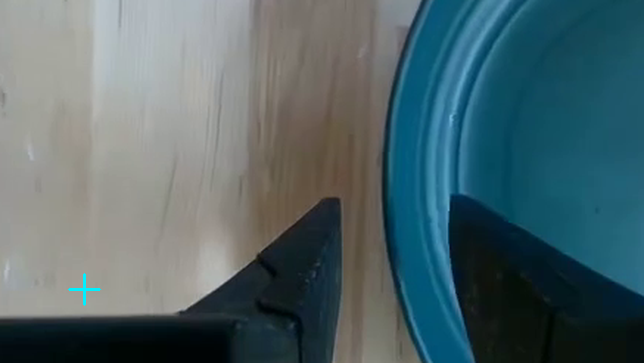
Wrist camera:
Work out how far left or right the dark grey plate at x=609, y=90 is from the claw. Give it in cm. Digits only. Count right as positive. 6.9
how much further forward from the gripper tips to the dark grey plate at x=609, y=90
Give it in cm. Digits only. 4.6
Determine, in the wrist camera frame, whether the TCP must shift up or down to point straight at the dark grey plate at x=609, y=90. up
